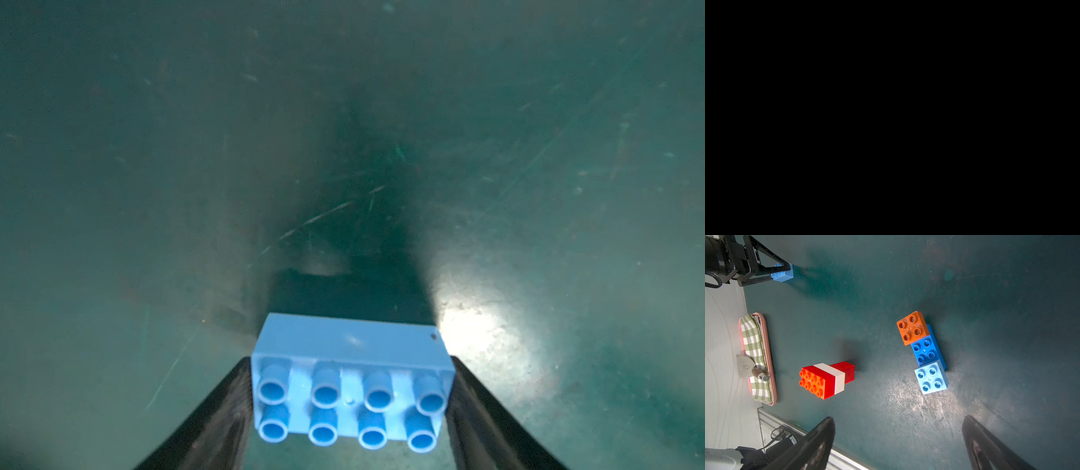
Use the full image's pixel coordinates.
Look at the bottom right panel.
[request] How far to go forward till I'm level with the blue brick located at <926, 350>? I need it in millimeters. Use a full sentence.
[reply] Depth-wise, along the approach, the blue brick located at <926, 350> lies in front of the fingers by 102 mm.
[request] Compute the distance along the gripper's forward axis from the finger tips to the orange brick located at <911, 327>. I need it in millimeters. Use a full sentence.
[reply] Along where the gripper points, the separation between its tips and the orange brick located at <911, 327> is 103 mm.
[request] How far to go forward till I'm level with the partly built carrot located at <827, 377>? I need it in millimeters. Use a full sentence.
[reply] Depth-wise, along the approach, the partly built carrot located at <827, 377> lies in front of the fingers by 108 mm.
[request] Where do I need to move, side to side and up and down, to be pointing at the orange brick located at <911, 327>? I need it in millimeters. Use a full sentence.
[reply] Relative to where the gripper currently aims, the orange brick located at <911, 327> lies 22 mm to the right and 37 mm up.
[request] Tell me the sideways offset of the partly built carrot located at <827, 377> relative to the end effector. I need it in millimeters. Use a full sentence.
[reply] The TCP must translate sideways to align with the partly built carrot located at <827, 377>, by 109 mm to the left.
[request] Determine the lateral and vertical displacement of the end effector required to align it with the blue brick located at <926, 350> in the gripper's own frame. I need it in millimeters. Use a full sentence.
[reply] Before approaching the blue brick located at <926, 350>, the arm must first move 44 mm to the right and 6 mm up.
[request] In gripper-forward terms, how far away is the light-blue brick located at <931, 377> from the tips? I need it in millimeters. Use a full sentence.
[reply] The fingertips would come level with the light-blue brick located at <931, 377> after a forward move of 71 mm.
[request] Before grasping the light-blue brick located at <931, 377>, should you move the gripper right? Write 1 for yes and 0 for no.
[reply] 1
